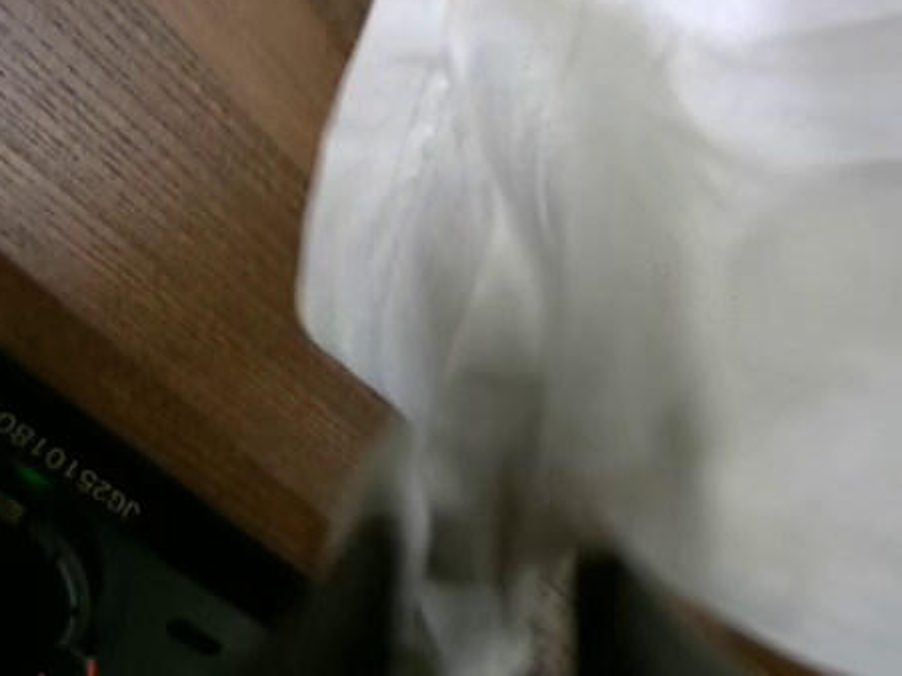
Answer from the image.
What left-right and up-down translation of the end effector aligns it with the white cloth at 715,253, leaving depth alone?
Approximately 0.058 m right and 0.015 m up.
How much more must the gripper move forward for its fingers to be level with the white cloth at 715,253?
Estimated 0.084 m.
